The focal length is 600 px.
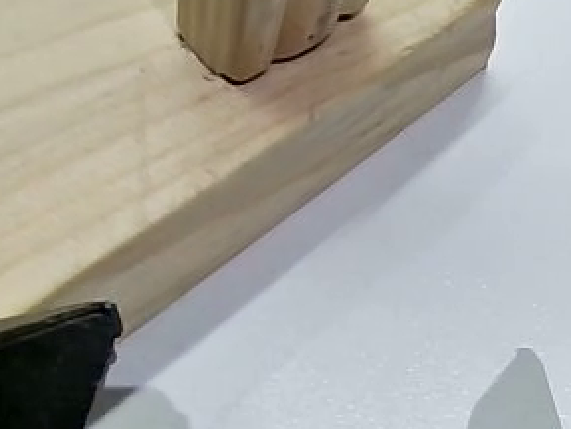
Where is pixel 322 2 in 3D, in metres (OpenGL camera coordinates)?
(0.008, 0.042, -0.127)

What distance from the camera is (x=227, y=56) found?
0.13m

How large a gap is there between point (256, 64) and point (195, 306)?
5.2 centimetres

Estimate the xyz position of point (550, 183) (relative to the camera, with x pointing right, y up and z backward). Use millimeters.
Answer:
(67, 8, -146)

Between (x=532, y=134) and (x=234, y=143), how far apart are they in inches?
3.18

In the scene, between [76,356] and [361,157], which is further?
[361,157]

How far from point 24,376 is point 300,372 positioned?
0.189ft

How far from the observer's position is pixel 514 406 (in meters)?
0.12

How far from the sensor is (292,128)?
0.419ft

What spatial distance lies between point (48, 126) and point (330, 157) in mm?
56

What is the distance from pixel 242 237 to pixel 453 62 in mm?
70

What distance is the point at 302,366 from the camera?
124mm

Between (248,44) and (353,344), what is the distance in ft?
0.21

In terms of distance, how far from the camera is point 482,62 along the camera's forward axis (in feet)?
0.54

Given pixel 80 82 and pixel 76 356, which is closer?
pixel 76 356

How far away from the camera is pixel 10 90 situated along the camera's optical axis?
0.13 meters

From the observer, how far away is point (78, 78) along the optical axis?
13.4 centimetres

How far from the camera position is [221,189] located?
12.3 cm

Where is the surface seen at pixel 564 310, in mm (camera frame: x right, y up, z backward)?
(63, -22, -128)

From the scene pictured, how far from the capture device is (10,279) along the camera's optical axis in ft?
0.36

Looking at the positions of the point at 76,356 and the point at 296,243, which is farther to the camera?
the point at 296,243
